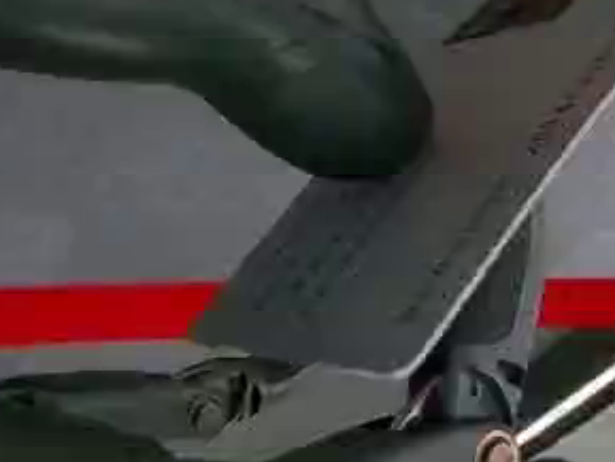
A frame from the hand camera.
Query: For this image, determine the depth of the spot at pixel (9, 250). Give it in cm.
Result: roughly 208 cm
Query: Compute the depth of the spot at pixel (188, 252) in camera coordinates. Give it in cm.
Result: roughly 228 cm
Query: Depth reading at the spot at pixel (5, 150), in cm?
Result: roughly 180 cm
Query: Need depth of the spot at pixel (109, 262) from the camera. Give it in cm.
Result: roughly 223 cm
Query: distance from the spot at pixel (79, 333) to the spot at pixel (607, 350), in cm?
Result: roughly 282 cm
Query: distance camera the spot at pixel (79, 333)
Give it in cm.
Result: roughly 66 cm
